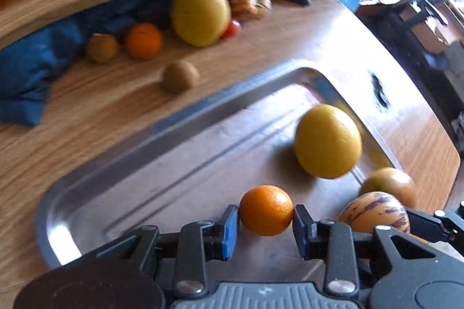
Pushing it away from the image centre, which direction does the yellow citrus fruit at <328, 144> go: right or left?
right

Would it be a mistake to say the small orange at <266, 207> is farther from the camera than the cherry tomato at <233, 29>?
yes

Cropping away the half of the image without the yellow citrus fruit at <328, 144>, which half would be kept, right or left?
right

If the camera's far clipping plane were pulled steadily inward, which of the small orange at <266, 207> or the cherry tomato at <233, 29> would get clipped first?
the cherry tomato

